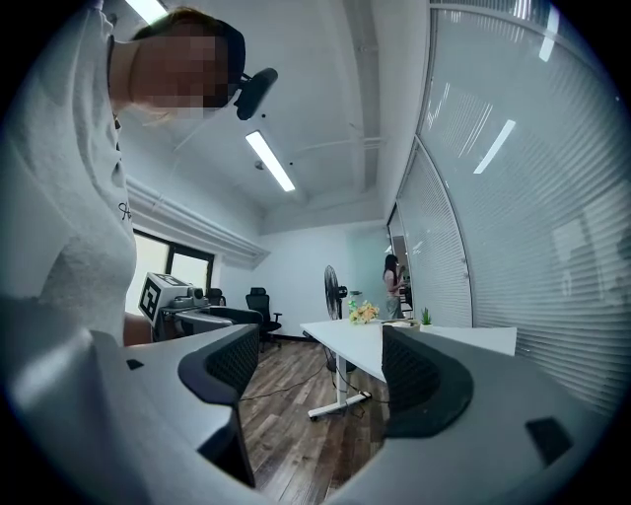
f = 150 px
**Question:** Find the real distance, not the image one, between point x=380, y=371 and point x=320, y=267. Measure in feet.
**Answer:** 8.9 feet

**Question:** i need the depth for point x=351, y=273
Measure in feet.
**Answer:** 9.5 feet

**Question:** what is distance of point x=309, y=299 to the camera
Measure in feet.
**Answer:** 9.8 feet

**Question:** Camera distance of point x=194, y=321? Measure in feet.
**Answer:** 0.4 feet

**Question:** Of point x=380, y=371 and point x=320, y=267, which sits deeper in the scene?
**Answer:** Point x=320, y=267

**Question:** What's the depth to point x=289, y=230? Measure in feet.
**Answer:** 11.6 feet

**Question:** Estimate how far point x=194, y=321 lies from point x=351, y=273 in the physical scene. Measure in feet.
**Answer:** 9.5 feet

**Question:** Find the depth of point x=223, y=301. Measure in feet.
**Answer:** 8.1 feet

